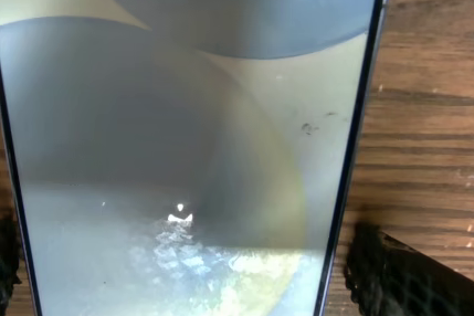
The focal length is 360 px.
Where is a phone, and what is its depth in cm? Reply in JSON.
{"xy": [183, 35], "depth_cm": 7.0}
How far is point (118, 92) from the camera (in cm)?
7.5
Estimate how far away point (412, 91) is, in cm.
8.1
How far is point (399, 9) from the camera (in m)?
0.075
